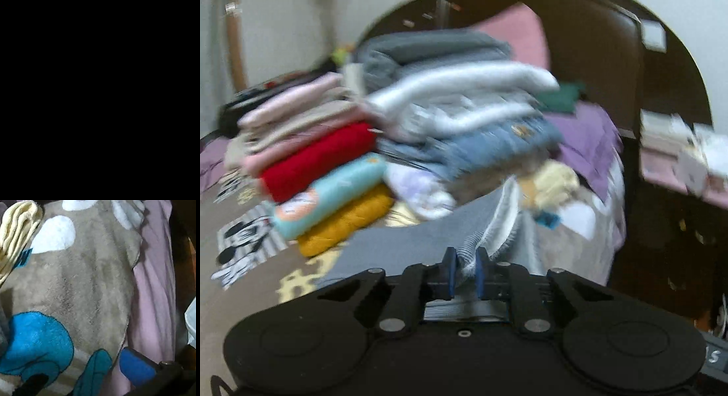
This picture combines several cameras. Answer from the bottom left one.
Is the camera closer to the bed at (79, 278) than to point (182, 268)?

Yes

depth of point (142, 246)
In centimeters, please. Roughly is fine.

About 37 cm from the camera.

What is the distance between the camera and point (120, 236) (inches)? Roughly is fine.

13 in, roughly.

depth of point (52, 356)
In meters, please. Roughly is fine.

The camera is 0.23 m from point (52, 356).

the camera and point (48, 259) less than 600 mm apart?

Yes

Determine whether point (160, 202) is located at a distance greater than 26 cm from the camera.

Yes

